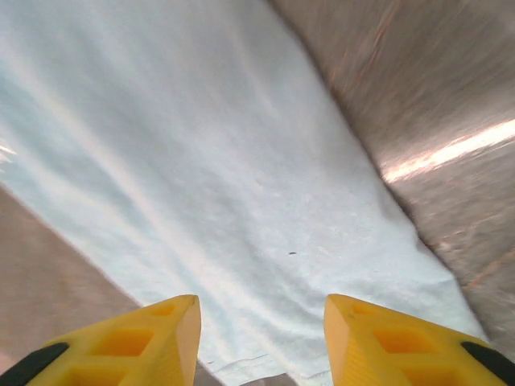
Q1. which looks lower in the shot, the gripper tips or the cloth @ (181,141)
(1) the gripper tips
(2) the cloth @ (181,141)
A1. 1

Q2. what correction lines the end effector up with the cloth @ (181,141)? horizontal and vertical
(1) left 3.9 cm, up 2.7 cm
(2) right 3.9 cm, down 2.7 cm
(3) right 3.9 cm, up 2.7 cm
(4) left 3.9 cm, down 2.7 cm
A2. 1

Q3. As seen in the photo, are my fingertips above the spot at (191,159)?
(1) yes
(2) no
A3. 2

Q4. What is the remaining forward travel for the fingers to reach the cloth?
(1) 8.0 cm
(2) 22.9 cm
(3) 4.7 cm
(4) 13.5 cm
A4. 1

